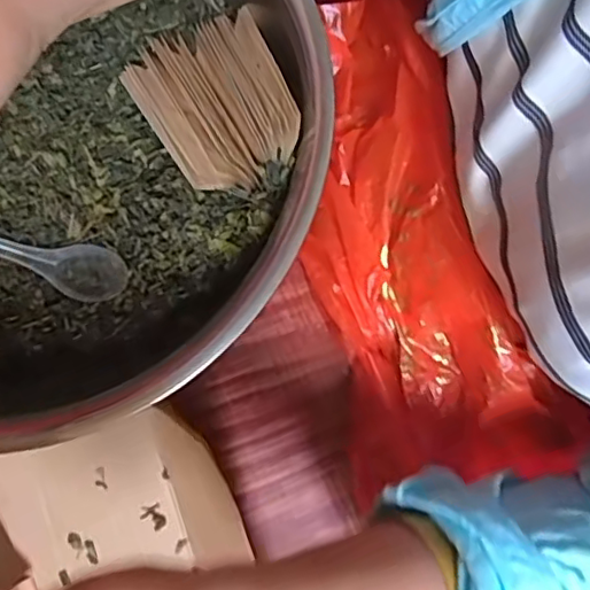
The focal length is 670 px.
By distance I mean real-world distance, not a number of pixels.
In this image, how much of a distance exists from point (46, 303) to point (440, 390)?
0.783 ft

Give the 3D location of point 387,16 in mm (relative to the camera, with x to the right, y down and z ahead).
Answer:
(55, -169, 386)

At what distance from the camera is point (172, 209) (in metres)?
0.369

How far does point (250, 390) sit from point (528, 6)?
10.34 inches

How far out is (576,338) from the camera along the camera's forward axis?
25.9 cm

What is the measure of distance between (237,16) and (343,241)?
156 millimetres

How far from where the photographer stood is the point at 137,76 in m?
0.385

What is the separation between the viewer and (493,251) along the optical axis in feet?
1.011

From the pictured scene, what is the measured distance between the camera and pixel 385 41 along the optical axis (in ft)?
1.284

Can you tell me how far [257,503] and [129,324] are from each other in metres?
0.129

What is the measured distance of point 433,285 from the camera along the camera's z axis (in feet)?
1.185

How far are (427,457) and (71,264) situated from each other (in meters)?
0.241

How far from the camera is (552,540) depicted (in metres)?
0.290

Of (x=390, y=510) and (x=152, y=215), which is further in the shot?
(x=152, y=215)

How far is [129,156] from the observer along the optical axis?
38.9 centimetres

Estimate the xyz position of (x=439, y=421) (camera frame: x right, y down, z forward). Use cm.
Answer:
(8.3, 7.1, 40.9)

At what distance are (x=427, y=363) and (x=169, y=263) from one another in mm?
159

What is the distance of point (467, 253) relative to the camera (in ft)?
1.137

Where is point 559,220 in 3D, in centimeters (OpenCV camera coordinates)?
(10.2, -3.1, 26.4)
